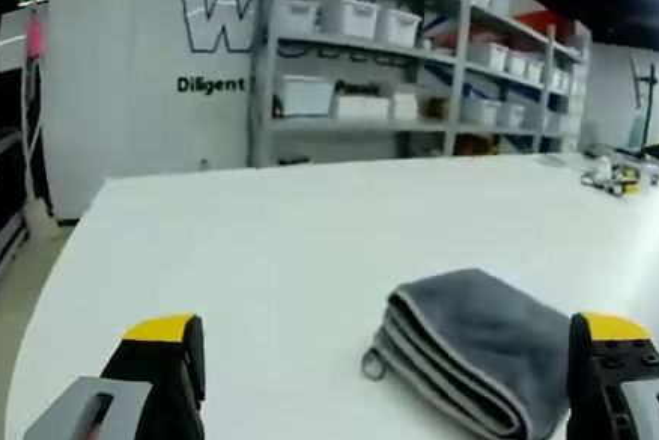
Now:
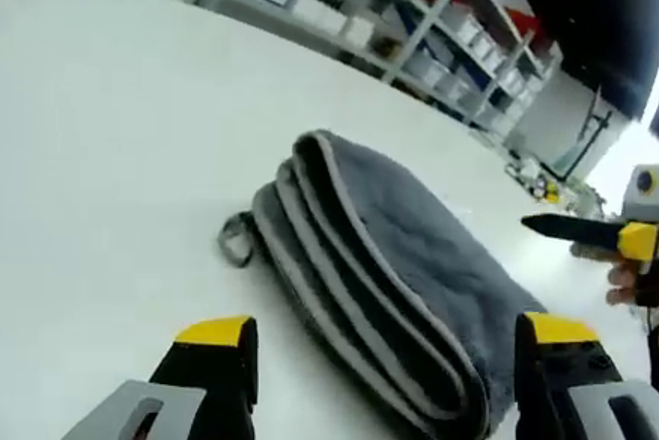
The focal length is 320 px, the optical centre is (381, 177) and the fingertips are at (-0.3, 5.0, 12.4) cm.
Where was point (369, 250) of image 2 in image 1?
[446, 352]
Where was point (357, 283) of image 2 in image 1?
[445, 372]
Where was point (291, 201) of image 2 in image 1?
[396, 334]
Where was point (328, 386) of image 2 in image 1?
[447, 432]
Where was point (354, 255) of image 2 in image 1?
[440, 356]
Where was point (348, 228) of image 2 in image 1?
[432, 342]
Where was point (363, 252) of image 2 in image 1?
[444, 353]
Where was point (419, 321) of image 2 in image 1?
[482, 385]
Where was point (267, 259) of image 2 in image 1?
[393, 372]
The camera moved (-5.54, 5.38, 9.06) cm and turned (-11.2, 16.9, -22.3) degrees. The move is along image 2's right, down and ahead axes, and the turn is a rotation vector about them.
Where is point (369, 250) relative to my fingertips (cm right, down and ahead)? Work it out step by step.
Match in image 1: (446, 352)
Lens distortion: noticeable, but triangulation still works here
Corrected for the turn = (446, 352) rotated by (11.2, -16.9, 22.3) degrees = (297, 273)
Disparity in x = 297 − 369 = -72 px
Pixels from centre = 297 − 381 = -84 px
Depth = (focal length × move right − pixels from centre × move ahead) / disparity = (320 × (-5.54) − (-84) × 9.06) / (-72) = (-1772.8 − (-761.04)) / (-72) = -1011.76 / (-72) = 14.1 cm
Right of the camera = (x − centre x) × depth / focal length = (369 − 381) × 14.1 / 320 = -0.5 cm
Down from the camera = (y − centre y) × depth / focal length = (250 − 177) × 14.1 / 320 = 3.2 cm
From the fingertips = (right, down, depth) − fingertips = (-0.5, 3.2, 14.1) − (-0.3, 5.0, 12.4) = (-0.2, -1.8, 1.7) cm
Would closing now pinch that exact spot? no
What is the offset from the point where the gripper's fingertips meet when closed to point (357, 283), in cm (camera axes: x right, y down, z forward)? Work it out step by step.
Match in image 1: (445, 372)
Lens distortion: noticeable, but triangulation still works here
Corrected for the turn = (445, 372) rotated by (11.2, -16.9, 22.3) degrees = (289, 289)
Disparity in x = 289 − 357 = -68 px
Pixels from centre = 289 − 381 = -92 px
Depth = (focal length × move right − pixels from centre × move ahead) / disparity = (320 × (-5.54) − (-92) × 9.06) / (-68) = (-1772.8 − (-833.52)) / (-68) = -939.28 / (-68) = 13.8 cm
Right of the camera ≈ -1.1 cm
Down from the camera ≈ 4.8 cm
From the fingertips = (right, down, depth) − fingertips = (-1.1, 4.8, 13.8) − (-0.3, 5.0, 12.4) = (-0.8, -0.2, 1.4) cm
Would closing now pinch that exact spot? maybe
